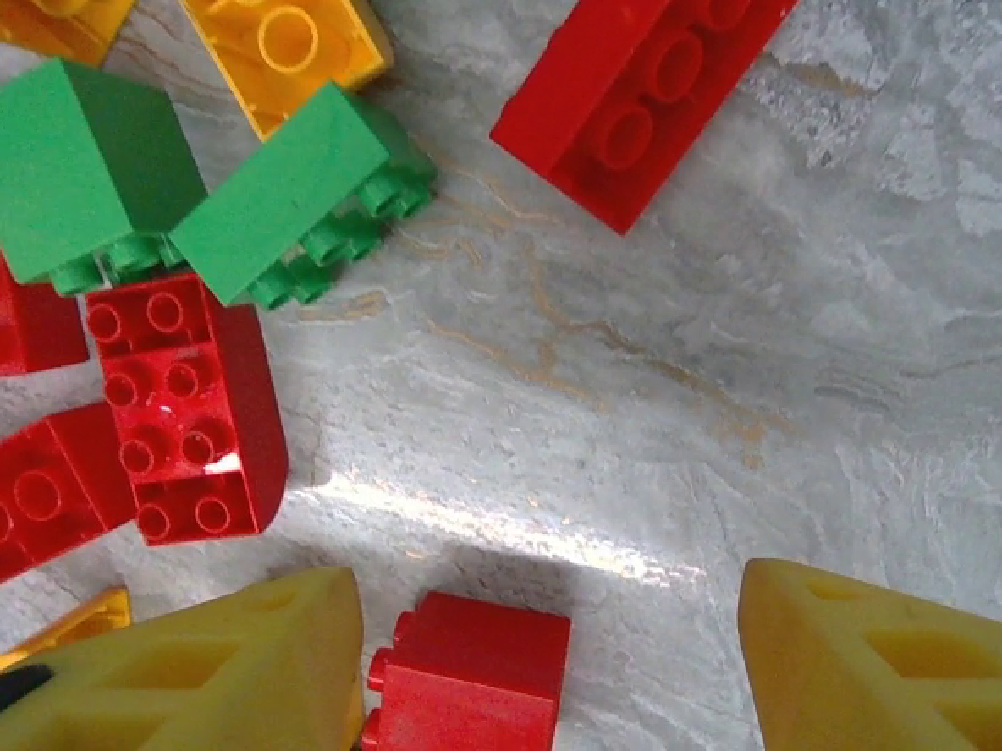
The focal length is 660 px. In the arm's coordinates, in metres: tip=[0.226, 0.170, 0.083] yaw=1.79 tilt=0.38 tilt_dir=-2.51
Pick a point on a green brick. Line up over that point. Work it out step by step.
Green brick: at (99, 175)
Where the gripper would land: (593, 462)
Error right in the picture ≈ -0.100 m
Error up in the picture ≈ 0.067 m
Picture right, in the arm's axes = (cos(yaw), sin(yaw)) = (cos(1.79), sin(1.79)) = (-0.217, 0.976)
Picture up, in the arm's axes = (-sin(yaw), cos(yaw)) = (-0.976, -0.217)
Move = error right * picture right + error up * picture up = -0.100 * (-0.217, 0.976) + 0.067 * (-0.976, -0.217) = (-0.044, -0.112) m
Target = tip + move = (0.226, 0.170) + (-0.044, -0.112) = (0.182, 0.058) m
Distance to move = sqrt((-0.044)^2 + (-0.112)^2) = 0.120 m
Already lined up (within 0.02 m)? 0.120 >= 0.02, so no
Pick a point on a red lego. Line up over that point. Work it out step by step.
Red lego: at (671, 22)
Where the gripper would land: (593, 462)
Error right in the picture ≈ 0.017 m
Error up in the picture ≈ 0.090 m
Picture right, in the arm's axes = (cos(yaw), sin(yaw)) = (cos(1.79), sin(1.79)) = (-0.217, 0.976)
Picture up, in the arm's axes = (-sin(yaw), cos(yaw)) = (-0.976, -0.217)
Move = error right * picture right + error up * picture up = 0.017 * (-0.217, 0.976) + 0.090 * (-0.976, -0.217) = (-0.092, -0.003) m
Target = tip + move = (0.226, 0.170) + (-0.092, -0.003) = (0.134, 0.167) m
Distance to move = sqrt((-0.092)^2 + (-0.003)^2) = 0.092 m
Already lined up (within 0.02 m)? 0.092 >= 0.02, so no
